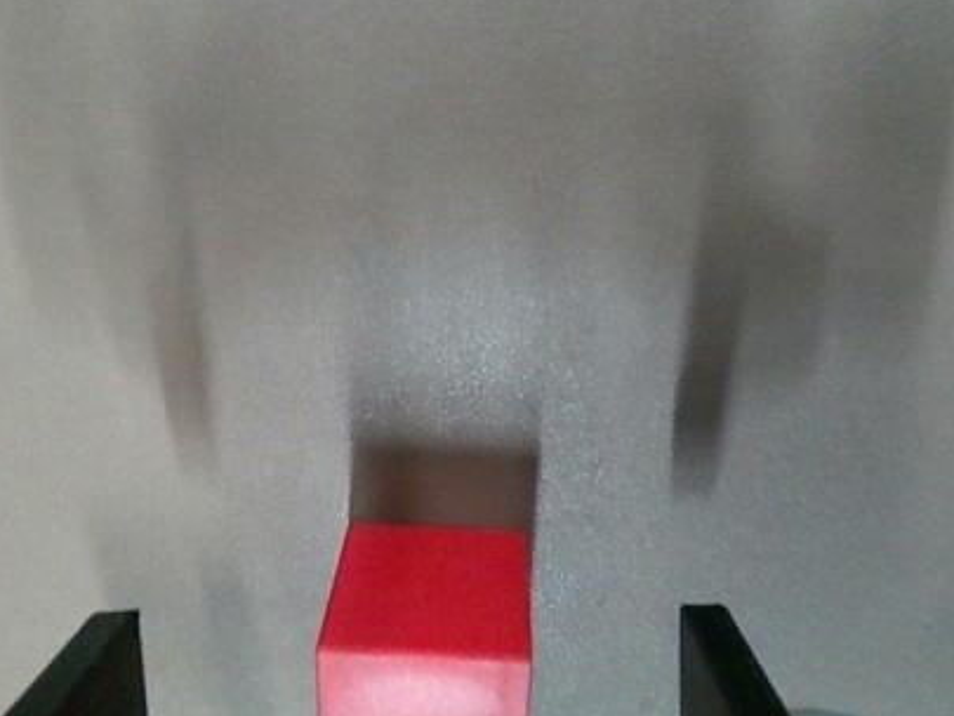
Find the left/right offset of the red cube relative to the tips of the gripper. Best guess: 0.1 in right.
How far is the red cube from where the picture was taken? Estimated at 5.6 in.
